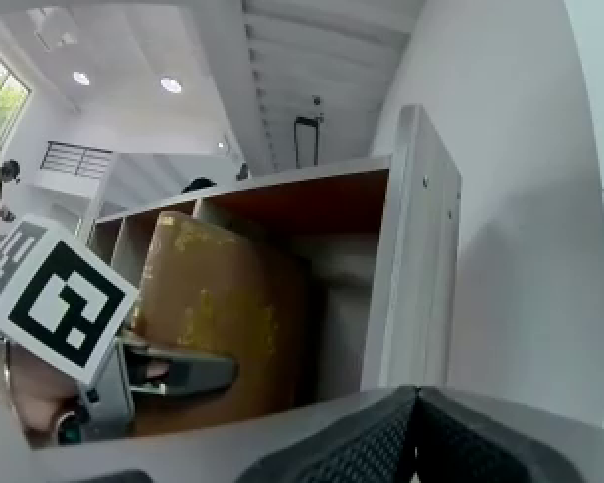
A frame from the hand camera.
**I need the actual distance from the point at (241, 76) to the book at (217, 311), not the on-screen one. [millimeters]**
2562mm.

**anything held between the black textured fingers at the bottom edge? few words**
nothing visible, fingers together

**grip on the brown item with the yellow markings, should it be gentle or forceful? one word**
Gentle

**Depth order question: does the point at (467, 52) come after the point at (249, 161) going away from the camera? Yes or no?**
No.

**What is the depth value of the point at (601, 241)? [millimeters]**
128mm.

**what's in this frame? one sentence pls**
A brown book-like object with worn yellow markings sits in a grey shelf with dividers, with a gripper-like device and a black-and-white marker cube at the left and black gripper fingers at the bottom, in a white room.

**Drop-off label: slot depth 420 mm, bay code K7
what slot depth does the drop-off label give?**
The label gives a slot depth of 420 mm.

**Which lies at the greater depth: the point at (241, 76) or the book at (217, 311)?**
The point at (241, 76).

